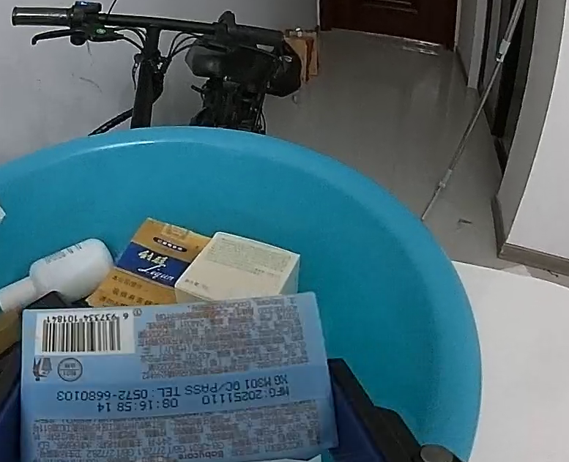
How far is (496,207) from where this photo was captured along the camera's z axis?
171.5cm

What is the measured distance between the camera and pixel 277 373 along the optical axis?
3.96 inches

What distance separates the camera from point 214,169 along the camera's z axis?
32.5 centimetres

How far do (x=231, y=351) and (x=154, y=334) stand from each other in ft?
0.060

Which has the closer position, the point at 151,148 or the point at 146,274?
the point at 146,274

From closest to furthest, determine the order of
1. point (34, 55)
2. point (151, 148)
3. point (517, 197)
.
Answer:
point (151, 148) → point (34, 55) → point (517, 197)

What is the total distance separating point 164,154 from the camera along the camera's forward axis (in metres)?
0.328

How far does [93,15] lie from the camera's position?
64.5 centimetres

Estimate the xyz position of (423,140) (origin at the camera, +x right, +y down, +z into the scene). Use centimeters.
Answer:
(74.9, -46.8, 226.7)

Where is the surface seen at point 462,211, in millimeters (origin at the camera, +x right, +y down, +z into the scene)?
(751, -82, 1779)

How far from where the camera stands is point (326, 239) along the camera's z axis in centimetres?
28.6

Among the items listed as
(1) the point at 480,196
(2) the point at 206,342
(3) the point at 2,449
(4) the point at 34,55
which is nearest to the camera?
(3) the point at 2,449

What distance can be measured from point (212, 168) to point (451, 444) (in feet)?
0.811

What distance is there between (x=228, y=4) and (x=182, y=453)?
2119mm

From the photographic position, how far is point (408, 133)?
2.314 meters

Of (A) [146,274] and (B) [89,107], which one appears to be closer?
(A) [146,274]

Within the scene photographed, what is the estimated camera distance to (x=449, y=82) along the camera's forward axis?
300.9 centimetres

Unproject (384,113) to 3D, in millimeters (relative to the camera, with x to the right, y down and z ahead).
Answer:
(595, -658, 2483)

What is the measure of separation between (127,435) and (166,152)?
0.270 m

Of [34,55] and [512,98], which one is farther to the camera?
[512,98]

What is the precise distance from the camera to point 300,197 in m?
0.299

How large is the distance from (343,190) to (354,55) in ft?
11.101

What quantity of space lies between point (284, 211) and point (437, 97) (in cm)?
278.9
